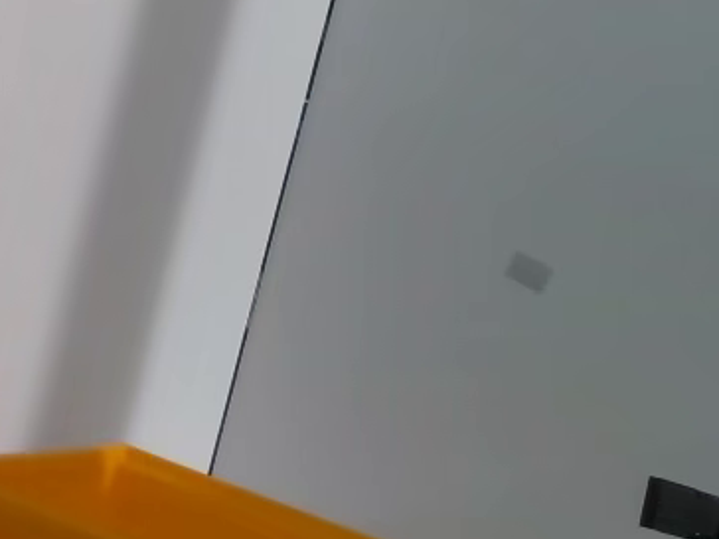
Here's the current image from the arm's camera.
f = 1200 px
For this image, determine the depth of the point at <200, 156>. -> 75.4 centimetres.
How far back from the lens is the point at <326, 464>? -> 89.1 centimetres.
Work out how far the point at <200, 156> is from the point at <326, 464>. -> 26.7 centimetres.
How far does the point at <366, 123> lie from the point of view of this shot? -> 87.2 centimetres.
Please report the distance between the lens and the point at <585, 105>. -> 83.1 centimetres.
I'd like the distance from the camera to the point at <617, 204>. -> 82.8 centimetres.
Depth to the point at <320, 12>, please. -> 86.1 centimetres.
